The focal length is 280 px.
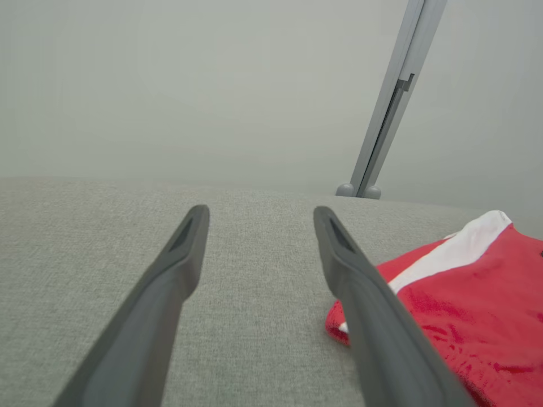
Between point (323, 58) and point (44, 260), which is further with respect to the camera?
point (323, 58)

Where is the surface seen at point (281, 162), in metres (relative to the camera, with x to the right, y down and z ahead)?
(0.025, -0.096, 0.638)

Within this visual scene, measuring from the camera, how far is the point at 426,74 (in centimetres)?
54.6

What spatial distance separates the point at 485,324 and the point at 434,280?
0.141ft

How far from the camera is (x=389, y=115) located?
60.6 centimetres

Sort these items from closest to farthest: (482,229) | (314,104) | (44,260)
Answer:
(44,260), (482,229), (314,104)

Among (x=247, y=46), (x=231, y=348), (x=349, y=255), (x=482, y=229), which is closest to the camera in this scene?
(x=349, y=255)

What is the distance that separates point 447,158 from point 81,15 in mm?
814

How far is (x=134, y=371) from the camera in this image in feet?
0.185

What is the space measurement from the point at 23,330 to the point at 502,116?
0.837 meters

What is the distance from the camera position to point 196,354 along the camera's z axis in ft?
0.553

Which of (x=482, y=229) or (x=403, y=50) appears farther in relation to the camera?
(x=403, y=50)

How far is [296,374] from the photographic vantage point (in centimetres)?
16.6

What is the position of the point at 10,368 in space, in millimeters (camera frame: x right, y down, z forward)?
(-144, 92, 147)

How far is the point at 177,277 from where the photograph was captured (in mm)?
77

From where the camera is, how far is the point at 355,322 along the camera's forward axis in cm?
6.9

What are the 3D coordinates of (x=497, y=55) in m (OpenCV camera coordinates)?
(0.453, -0.296, 0.527)

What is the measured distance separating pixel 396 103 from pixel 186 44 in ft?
1.453

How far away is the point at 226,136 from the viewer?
1.974 ft

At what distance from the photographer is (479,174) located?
0.673 meters

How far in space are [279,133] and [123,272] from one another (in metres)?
0.458

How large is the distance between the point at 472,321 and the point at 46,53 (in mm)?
751

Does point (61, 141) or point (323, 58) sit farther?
point (61, 141)
